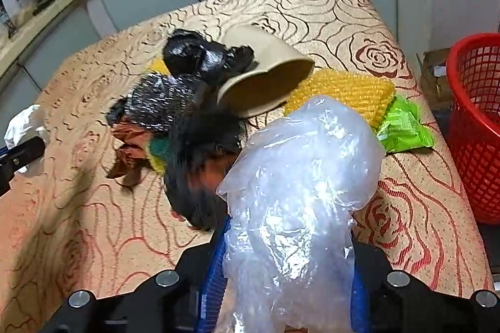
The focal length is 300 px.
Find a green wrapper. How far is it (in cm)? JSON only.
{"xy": [401, 133], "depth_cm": 20.3}
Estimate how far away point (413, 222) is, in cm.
17.6
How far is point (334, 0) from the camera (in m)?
0.394
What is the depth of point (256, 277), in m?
0.080
